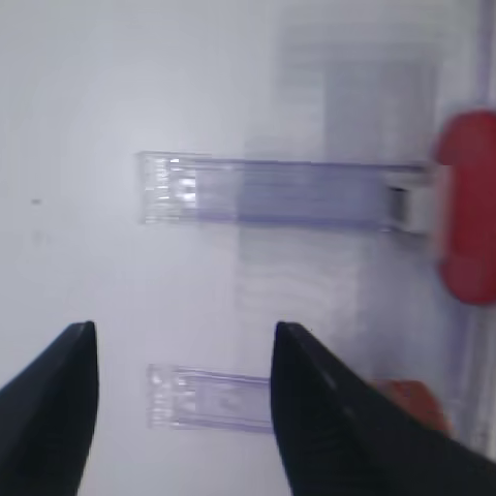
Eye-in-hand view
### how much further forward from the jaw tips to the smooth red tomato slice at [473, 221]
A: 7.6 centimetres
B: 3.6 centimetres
A: 7.6 centimetres

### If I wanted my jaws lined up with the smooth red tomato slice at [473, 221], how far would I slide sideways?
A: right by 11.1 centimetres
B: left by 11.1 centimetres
A: right by 11.1 centimetres

